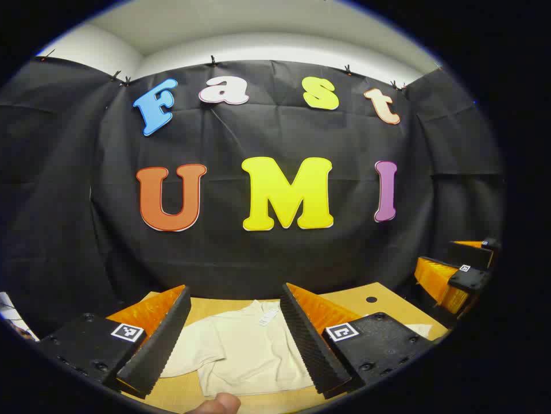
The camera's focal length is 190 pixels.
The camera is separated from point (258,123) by 65.6 centimeters.
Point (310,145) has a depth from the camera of 67.0 centimeters.
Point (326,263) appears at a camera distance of 68.6 centimeters.
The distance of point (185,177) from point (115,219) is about 37.9 centimeters.
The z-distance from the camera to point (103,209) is 52.2 centimeters.
